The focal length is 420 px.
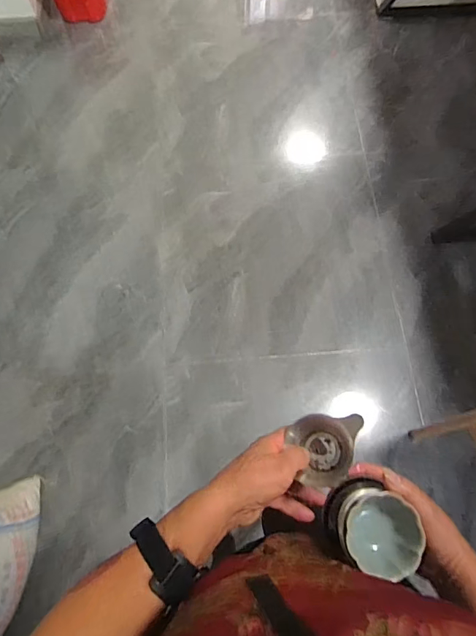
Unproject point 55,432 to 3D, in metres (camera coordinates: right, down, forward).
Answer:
(-0.585, 0.366, 1.357)

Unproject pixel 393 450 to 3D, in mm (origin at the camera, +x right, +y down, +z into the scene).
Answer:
(500, 425, 1359)

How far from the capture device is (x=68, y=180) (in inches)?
66.03

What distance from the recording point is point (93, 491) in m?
1.28

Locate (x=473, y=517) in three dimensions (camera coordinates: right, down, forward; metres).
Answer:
(0.709, 0.599, 1.277)

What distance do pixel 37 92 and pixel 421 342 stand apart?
1.92 m

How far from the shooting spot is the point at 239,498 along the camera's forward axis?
15.63 inches

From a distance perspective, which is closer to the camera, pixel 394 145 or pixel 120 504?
pixel 120 504

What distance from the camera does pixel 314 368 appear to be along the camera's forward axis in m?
1.42

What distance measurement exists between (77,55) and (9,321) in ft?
4.46

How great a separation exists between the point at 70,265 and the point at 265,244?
0.72 m

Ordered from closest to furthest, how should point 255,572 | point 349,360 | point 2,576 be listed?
point 255,572 → point 2,576 → point 349,360

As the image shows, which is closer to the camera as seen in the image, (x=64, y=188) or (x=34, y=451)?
(x=34, y=451)

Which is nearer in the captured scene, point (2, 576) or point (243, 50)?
point (2, 576)

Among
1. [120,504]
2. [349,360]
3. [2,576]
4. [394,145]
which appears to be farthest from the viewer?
[394,145]

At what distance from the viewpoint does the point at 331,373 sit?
141.5cm

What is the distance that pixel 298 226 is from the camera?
159.8cm

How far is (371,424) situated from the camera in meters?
1.40

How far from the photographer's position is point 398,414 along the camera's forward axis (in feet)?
4.51

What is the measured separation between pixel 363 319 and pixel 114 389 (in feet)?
2.89

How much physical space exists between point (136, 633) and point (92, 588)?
0.05 metres

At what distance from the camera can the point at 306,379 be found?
1.40m

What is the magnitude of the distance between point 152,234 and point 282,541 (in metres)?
1.32
